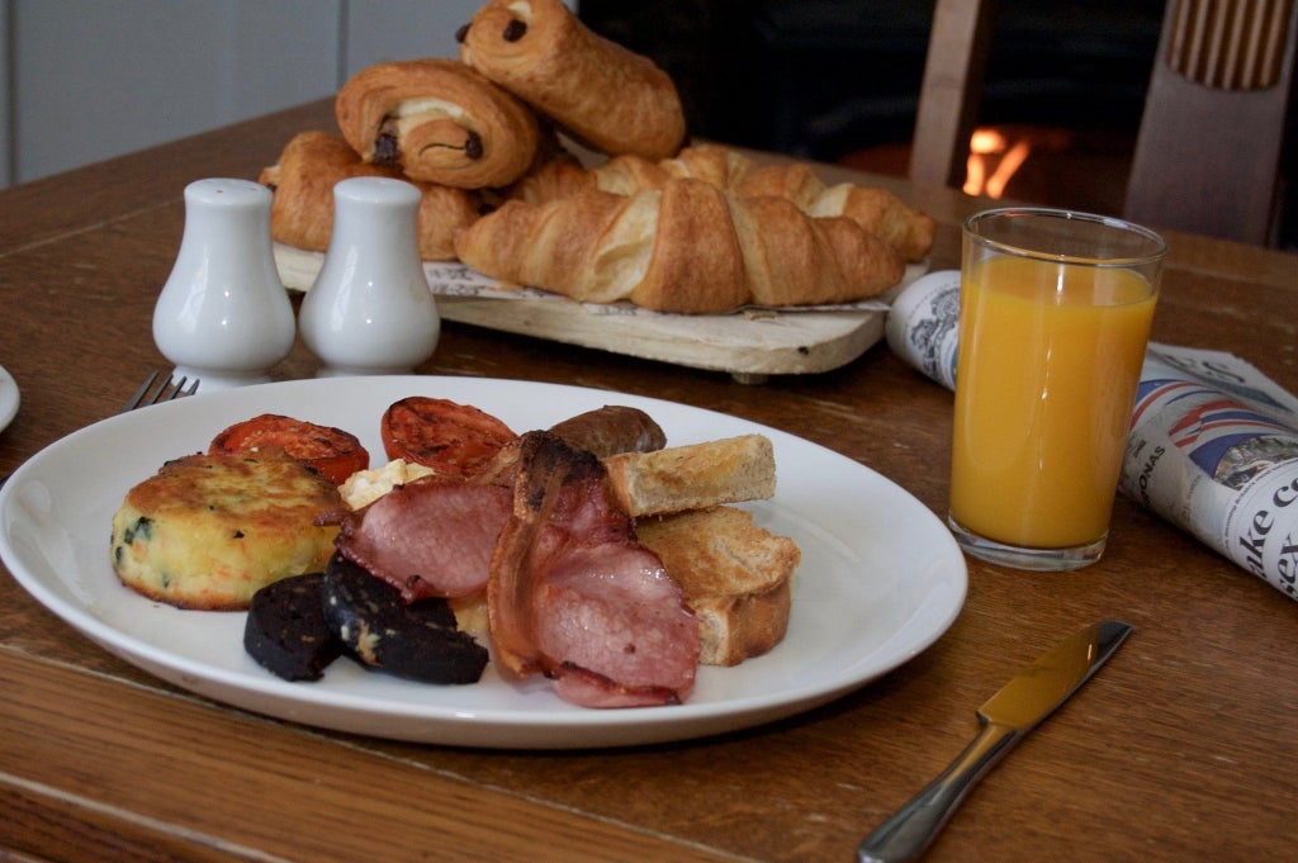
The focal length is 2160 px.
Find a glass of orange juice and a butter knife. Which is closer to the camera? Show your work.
Glass of orange juice: at (1046, 379), depth ≈ 72.1 cm
Butter knife: at (994, 740), depth ≈ 61.0 cm
Depths: 61.0 < 72.1
Closer: butter knife
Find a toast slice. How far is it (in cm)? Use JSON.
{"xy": [693, 475], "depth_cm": 66.2}
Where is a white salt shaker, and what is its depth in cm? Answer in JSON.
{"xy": [223, 288], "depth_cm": 80.7}
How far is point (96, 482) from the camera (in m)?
0.69
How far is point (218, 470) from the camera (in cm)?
66.3
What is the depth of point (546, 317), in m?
0.91
